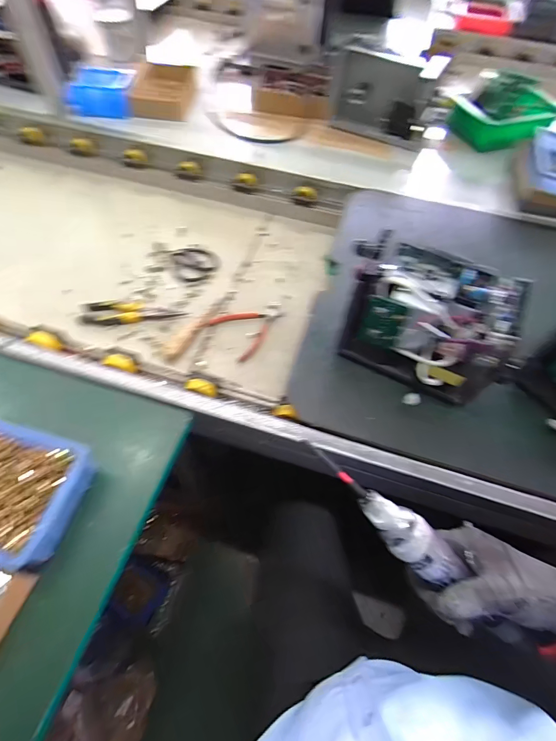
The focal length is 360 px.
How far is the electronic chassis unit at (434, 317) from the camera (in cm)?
51.2
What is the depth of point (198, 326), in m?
0.686
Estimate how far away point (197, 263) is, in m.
0.781
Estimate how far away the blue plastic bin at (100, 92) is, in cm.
91.6
